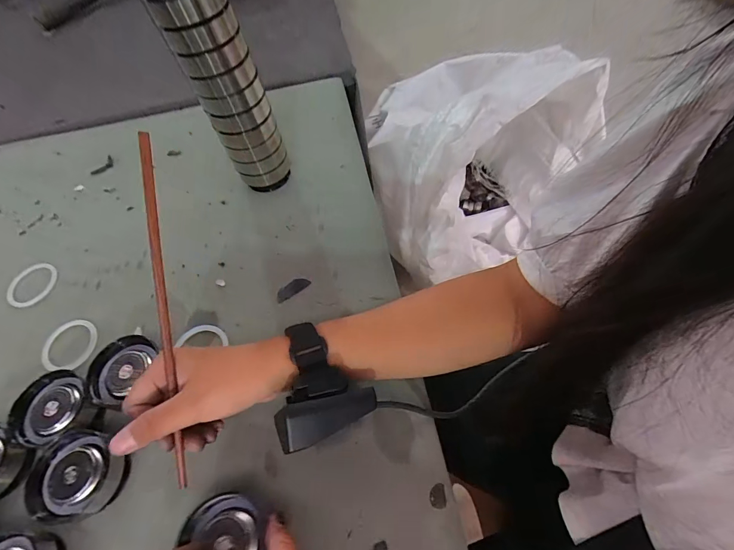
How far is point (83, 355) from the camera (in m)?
0.381
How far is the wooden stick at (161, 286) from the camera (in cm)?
26.4
